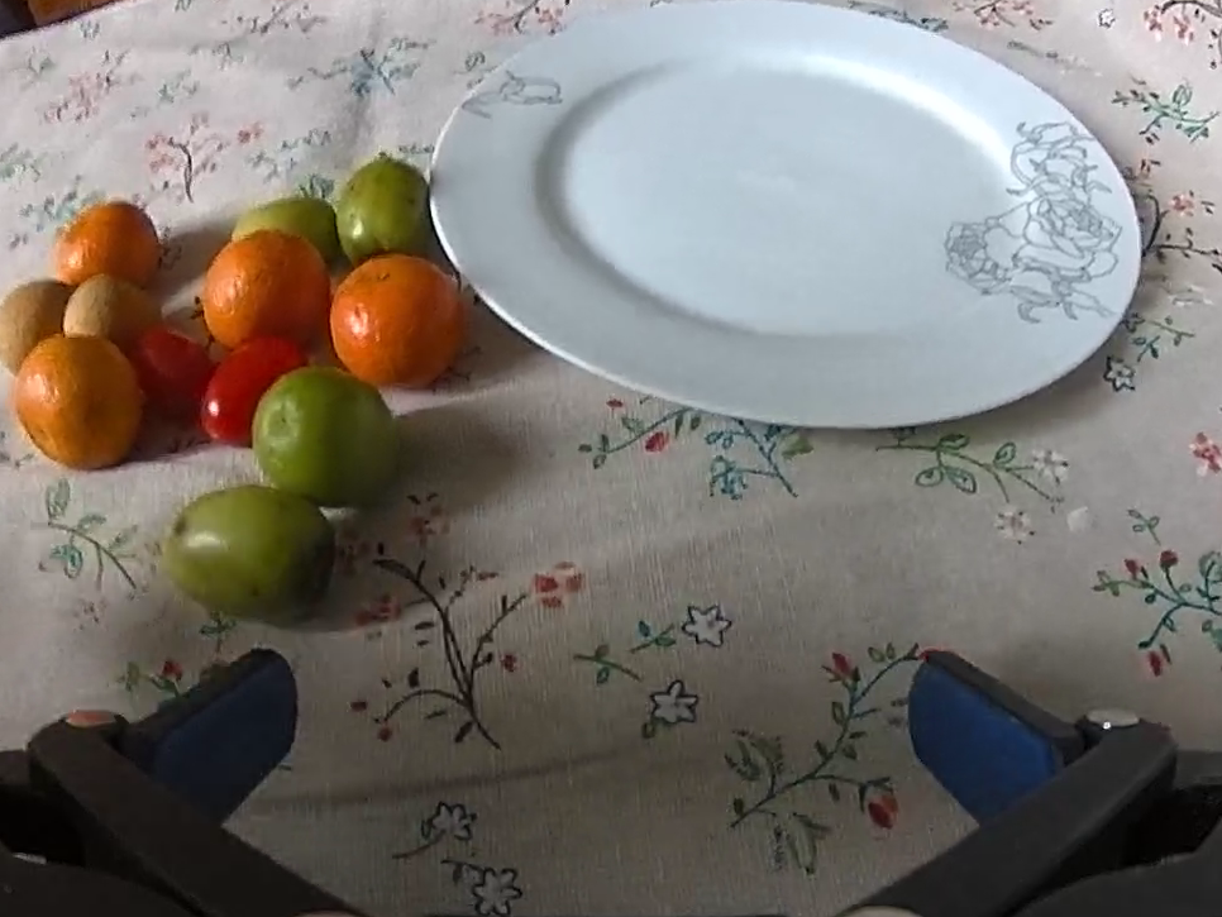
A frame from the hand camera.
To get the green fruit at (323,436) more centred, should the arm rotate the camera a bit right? No
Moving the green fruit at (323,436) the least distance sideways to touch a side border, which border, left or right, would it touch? Left
